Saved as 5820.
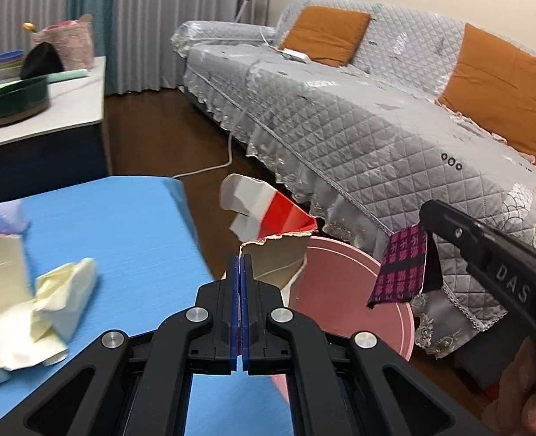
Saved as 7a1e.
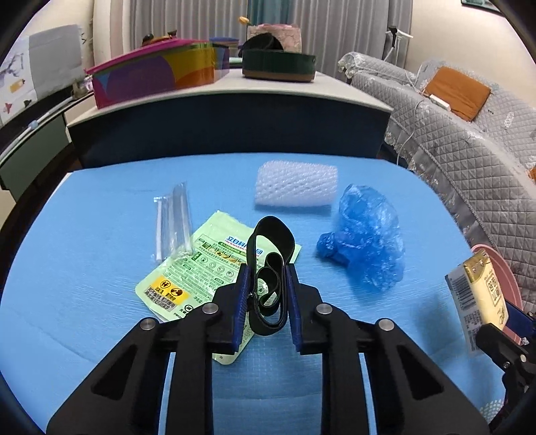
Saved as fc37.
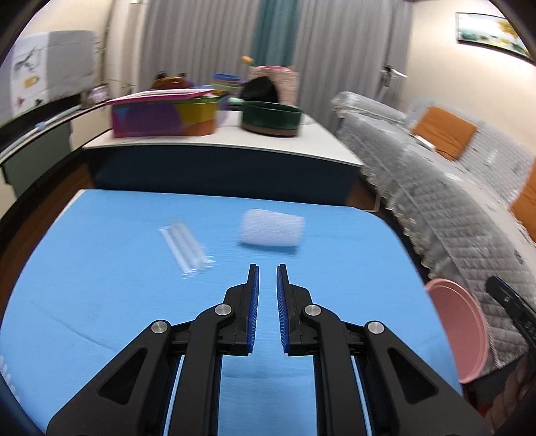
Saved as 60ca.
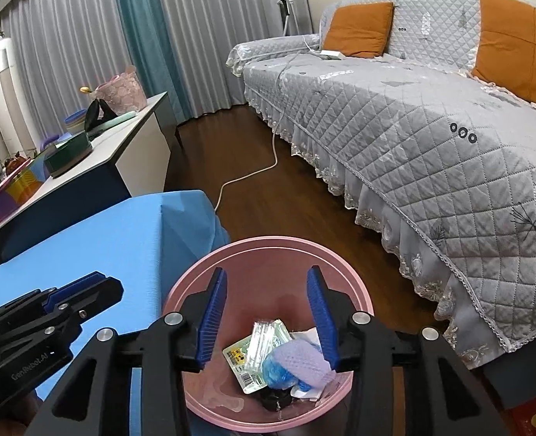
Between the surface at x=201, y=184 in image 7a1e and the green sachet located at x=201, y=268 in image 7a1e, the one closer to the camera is the green sachet located at x=201, y=268 in image 7a1e.
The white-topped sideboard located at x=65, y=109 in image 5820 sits 34.0 cm from the camera.
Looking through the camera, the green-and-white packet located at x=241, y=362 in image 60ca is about 35.9 cm away.
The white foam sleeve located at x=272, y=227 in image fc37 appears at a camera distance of 28.2 cm.
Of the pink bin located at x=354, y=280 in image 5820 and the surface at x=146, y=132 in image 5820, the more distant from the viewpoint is the surface at x=146, y=132 in image 5820.
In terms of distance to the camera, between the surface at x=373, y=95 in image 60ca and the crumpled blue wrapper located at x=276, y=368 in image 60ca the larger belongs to the surface at x=373, y=95 in image 60ca.
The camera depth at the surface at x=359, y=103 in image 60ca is 43.8 cm.
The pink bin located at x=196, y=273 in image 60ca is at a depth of 31.4 cm.
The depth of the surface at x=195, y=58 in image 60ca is 171.2 cm.
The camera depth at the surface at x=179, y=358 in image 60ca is 6.3 cm.
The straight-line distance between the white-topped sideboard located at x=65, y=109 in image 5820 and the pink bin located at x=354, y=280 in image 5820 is 55.6 cm.
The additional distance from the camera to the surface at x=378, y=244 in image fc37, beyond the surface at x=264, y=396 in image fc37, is 19.5 cm.
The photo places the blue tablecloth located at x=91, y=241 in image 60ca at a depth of 34.7 cm.
